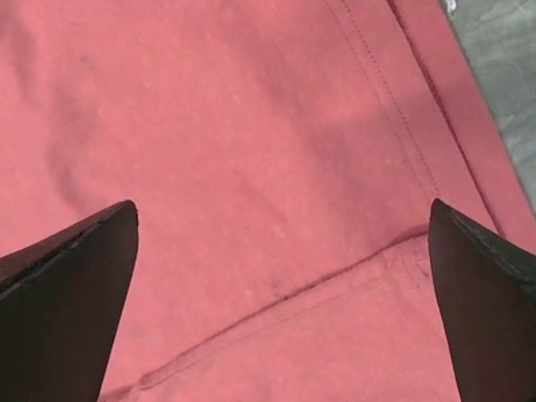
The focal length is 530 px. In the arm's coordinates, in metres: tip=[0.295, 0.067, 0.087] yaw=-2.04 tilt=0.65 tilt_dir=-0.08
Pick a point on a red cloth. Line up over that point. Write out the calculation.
Red cloth: at (190, 26)
Where the gripper would land: (339, 145)
Error right in the image ~ -0.065 m
Error up in the image ~ 0.049 m
Image right, in the arm's axes = (cos(yaw), sin(yaw)) = (cos(-2.04), sin(-2.04)) = (-0.452, -0.892)
Image up, in the arm's axes = (-sin(yaw), cos(yaw)) = (0.892, -0.452)
Move = error right * image right + error up * image up = -0.065 * (-0.452, -0.892) + 0.049 * (0.892, -0.452) = (0.073, 0.036) m
New position = tip + move = (0.295, 0.067) + (0.073, 0.036) = (0.368, 0.103) m
Distance to move = sqrt(0.073**2 + 0.036**2) = 0.081 m
Lined up to begin with (within 0.02 m)? 0.081 >= 0.02, so no
